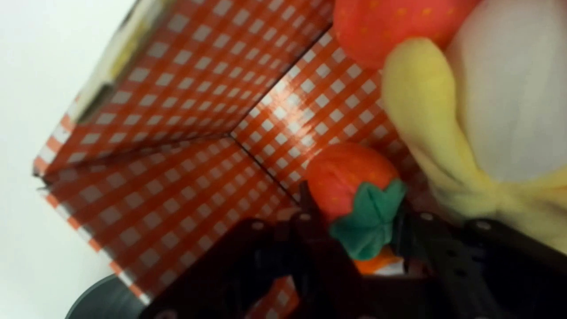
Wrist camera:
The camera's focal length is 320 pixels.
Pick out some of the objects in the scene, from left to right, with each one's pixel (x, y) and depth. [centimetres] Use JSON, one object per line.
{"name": "dark gray round object", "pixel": [109, 297], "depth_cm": 23.5}
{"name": "red checkered box", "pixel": [197, 118], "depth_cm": 14.7}
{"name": "orange plush toy", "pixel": [359, 192], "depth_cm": 12.4}
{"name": "orange plush toy", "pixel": [367, 31], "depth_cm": 11.3}
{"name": "yellow white plush toy", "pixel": [484, 118], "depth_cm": 9.6}

